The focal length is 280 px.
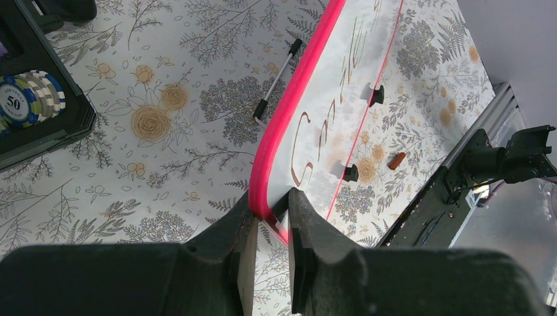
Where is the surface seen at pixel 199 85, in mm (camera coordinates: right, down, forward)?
(-97, -91, 340)

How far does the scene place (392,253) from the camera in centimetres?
3.3

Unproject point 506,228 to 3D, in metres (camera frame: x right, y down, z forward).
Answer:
(0.541, 0.161, 0.665)

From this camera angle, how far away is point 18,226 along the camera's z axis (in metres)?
0.25

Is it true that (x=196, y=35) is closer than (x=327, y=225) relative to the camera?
No

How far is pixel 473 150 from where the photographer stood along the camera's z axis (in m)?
0.59

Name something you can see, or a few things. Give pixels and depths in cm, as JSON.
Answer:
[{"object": "poker chips", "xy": [20, 103], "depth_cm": 21.5}]

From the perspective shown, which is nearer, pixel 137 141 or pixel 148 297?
pixel 148 297

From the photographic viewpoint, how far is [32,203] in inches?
10.07

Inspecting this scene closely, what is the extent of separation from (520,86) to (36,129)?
3.230ft

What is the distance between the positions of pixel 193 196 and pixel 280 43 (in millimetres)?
242

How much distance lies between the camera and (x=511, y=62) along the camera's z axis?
71.4 centimetres

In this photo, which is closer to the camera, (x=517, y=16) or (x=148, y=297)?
(x=148, y=297)

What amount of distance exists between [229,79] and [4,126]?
0.22 m

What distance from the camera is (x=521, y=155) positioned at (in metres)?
0.49

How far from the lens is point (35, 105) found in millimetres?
218

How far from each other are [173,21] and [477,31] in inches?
28.55

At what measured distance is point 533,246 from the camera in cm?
72.4
